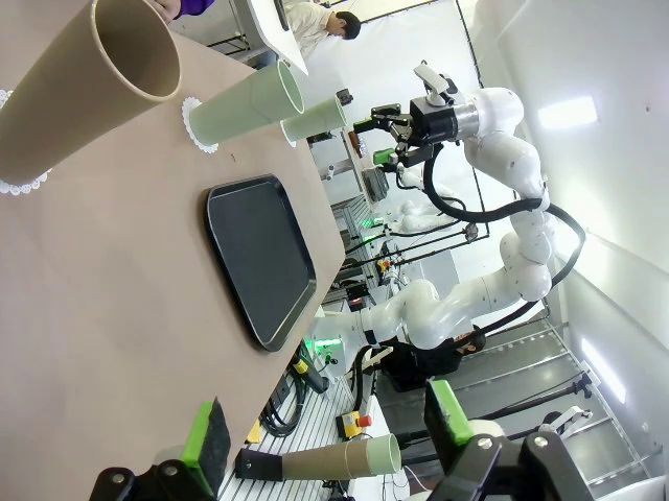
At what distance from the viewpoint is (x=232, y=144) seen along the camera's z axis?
2.139ft

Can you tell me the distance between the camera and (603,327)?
2.841m

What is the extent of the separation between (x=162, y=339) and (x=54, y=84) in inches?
10.29

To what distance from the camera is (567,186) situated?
2999 mm

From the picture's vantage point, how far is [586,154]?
2545mm

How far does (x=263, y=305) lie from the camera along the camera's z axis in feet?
1.928

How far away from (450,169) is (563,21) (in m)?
1.773

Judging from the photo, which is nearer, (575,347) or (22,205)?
(22,205)

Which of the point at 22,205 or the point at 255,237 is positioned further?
the point at 255,237

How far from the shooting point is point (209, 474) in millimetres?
93

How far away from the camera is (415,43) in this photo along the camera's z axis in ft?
9.916

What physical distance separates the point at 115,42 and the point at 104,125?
0.223 ft

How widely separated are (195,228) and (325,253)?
0.619 metres

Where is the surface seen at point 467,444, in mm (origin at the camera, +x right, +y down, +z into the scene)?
(38, 51, 90)

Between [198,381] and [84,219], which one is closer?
[84,219]

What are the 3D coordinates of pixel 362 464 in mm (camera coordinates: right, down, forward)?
(65, 400, 656)

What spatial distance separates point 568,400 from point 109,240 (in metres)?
3.425

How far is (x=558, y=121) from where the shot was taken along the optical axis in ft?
9.116

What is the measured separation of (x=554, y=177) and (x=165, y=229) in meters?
3.758

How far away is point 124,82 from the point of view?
16.2cm

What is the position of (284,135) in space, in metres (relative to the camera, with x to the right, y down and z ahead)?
(-0.121, -0.339, 1.002)

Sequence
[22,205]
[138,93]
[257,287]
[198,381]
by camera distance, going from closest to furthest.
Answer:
[138,93] < [22,205] < [198,381] < [257,287]

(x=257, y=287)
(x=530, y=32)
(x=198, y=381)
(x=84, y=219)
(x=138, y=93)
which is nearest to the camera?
(x=138, y=93)
